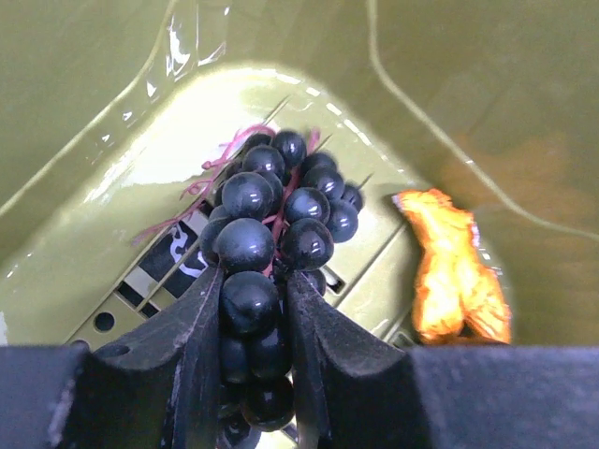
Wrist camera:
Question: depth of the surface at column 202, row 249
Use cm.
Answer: roughly 14.9 cm

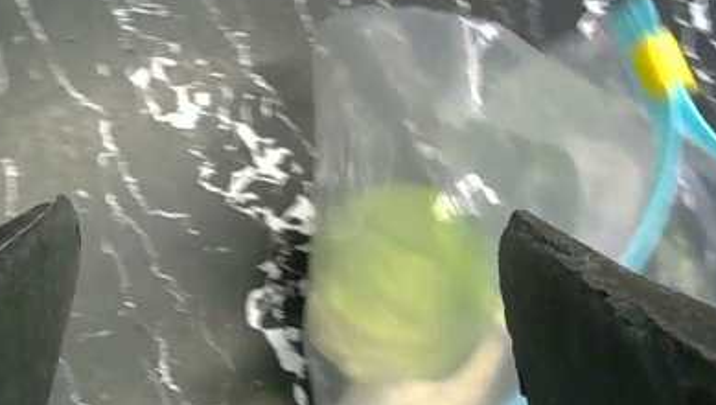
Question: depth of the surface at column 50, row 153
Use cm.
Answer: roughly 37.5 cm

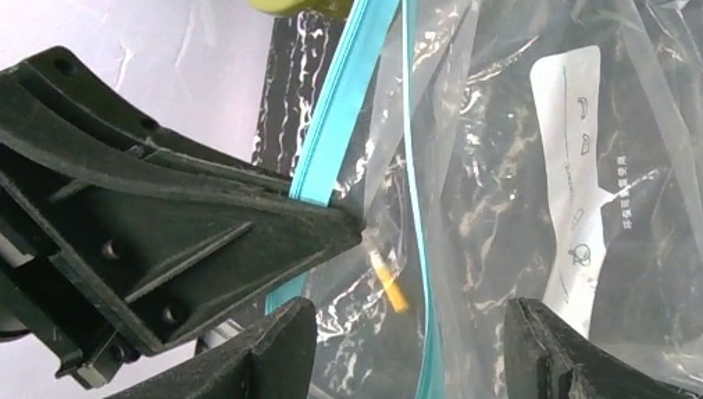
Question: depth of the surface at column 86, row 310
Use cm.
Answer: roughly 21.5 cm

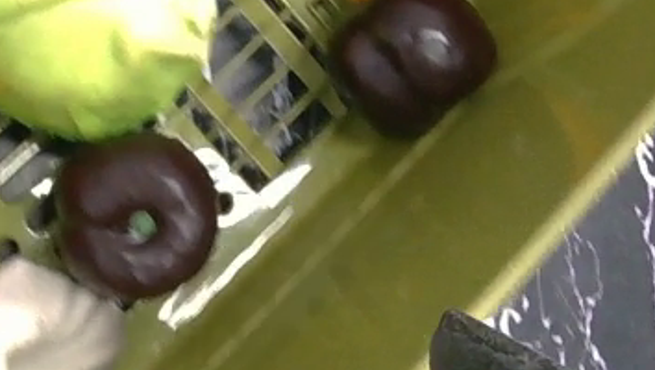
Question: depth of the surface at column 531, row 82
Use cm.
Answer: roughly 30.8 cm

